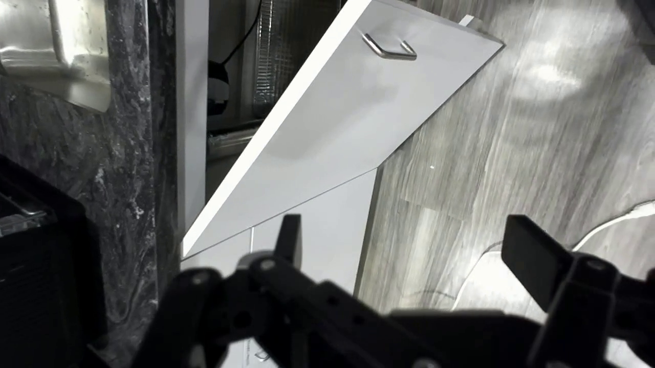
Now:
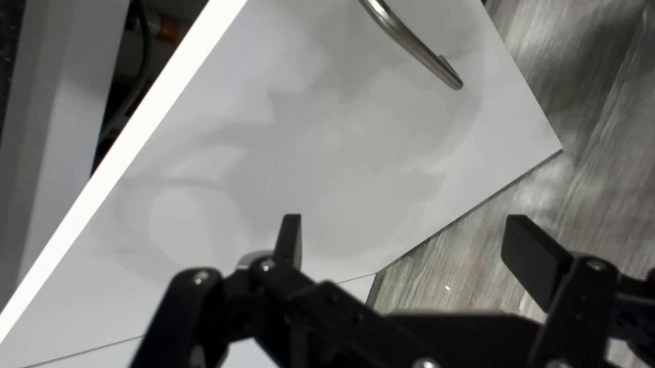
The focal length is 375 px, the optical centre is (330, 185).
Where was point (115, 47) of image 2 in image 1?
[204, 57]
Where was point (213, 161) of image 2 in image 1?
[303, 120]
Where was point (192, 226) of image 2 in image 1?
[288, 154]
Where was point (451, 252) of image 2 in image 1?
[431, 140]
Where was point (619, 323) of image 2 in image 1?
on the gripper
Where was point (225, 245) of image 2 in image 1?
[298, 161]
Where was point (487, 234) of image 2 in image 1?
[457, 121]
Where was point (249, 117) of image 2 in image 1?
[320, 97]
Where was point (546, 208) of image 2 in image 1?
[498, 92]
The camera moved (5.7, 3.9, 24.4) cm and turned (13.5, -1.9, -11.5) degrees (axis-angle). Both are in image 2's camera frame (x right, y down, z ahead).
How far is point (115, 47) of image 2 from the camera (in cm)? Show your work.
Match in image 1: (204, 57)
Lens distortion: small
Corrected for the turn = (204, 57) rotated by (-13.5, 1.9, 11.5) degrees = (242, 131)
Shift in x = 242 - 115 = 127 px
Pixels from centre = 242 - 330 = -88 px
Depth = (focal length · move right - pixels from centre · move ahead) / shift = (375 · 5.7 - (-88) · 24.4) / 127 = (2137.5 - (-2147.2)) / 127 = 4284.7 / 127 = 33.7 cm
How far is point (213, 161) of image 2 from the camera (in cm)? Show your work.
Match in image 1: (303, 120)
Lens distortion: small
Corrected for the turn = (303, 120) rotated by (-13.5, 1.9, 11.5) degrees = (320, 206)
Shift in x = 320 - 213 = 107 px
Pixels from centre = 320 - 330 = -10 px
Depth = (focal length · move right - pixels from centre · move ahead) / shift = (375 · 5.7 - (-10) · 24.4) / 107 = (2137.5 - (-244)) / 107 = 2381.5 / 107 = 22.3 cm
